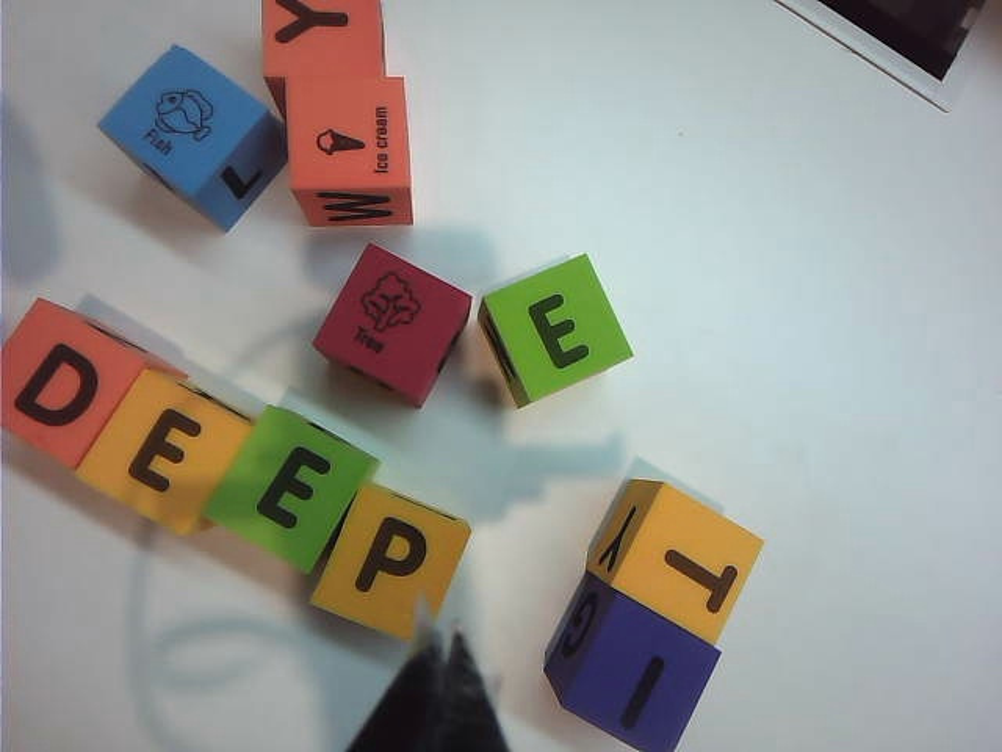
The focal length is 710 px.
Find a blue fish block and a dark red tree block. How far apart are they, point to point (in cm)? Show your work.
Blue fish block: at (193, 129), depth ~ 30.1 cm
Dark red tree block: at (393, 321), depth ~ 30.1 cm
Difference across the image ~ 11.7 cm
Depth difference = 30.1 - 30.1 = 0.0 cm
Total distance = sqrt(difference across the image**2 + depth difference**2) = sqrt(11.7**2 + 0.0**2) = 11.7 cm
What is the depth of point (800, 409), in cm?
37.0
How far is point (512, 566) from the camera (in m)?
0.34
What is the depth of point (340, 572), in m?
0.29
